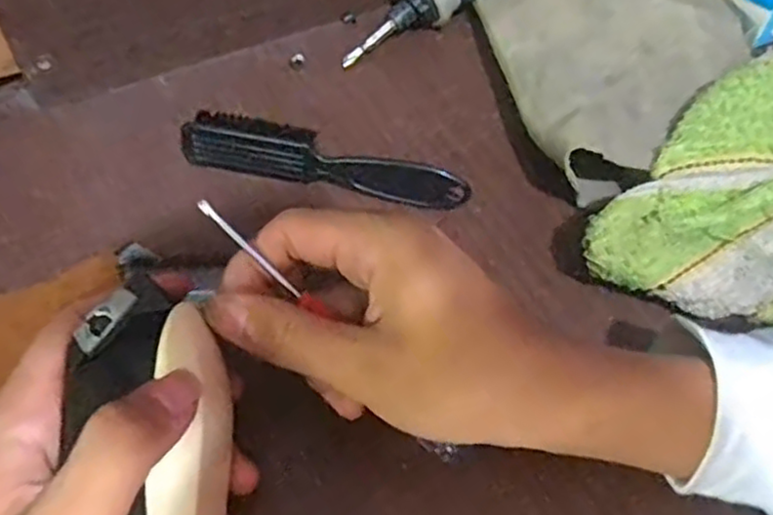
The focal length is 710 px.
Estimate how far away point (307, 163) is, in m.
0.34
